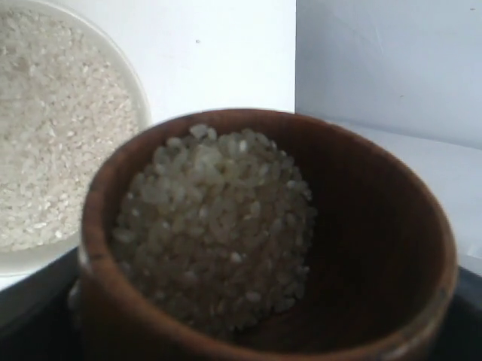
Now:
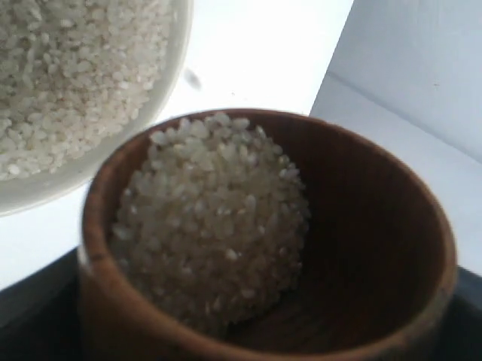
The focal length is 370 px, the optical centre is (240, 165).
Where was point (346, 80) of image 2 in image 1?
[330, 117]
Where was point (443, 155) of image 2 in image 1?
[436, 153]
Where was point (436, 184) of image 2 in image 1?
[440, 181]
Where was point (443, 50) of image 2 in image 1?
[398, 67]
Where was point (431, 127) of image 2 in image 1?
[416, 133]
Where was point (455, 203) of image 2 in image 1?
[463, 192]
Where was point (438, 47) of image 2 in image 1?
[392, 66]
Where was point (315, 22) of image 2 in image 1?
[268, 82]
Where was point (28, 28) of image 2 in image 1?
[48, 141]
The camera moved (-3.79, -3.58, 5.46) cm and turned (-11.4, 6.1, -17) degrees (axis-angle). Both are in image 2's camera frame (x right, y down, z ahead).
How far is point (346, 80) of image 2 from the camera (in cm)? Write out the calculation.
Same point in image 1: (330, 117)
Lens distortion: small
With the camera's turn undone = (330, 117) rotated by (11.4, -6.1, 17) degrees = (313, 66)
Shift in x = 313 - 346 = -33 px
Pixels from centre = 313 - 240 = 73 px
Depth = (focal length * move right - pixels from centre * move ahead) / shift = (370 * (-3.79) - 73 * 5.46) / (-33) = (-1402.3 - 398.58) / (-33) = -1800.88 / (-33) = 54.6 cm
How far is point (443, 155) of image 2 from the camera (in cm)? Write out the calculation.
Same point in image 1: (436, 153)
Lens distortion: small
With the camera's turn undone = (436, 153) rotated by (11.4, -6.1, 17) degrees = (396, 132)
Shift in x = 396 - 443 = -47 px
Pixels from centre = 396 - 240 = 156 px
Depth = (focal length * move right - pixels from centre * move ahead) / shift = (370 * (-3.79) - 156 * 5.46) / (-47) = (-1402.3 - 851.76) / (-47) = -2254.06 / (-47) = 48.0 cm
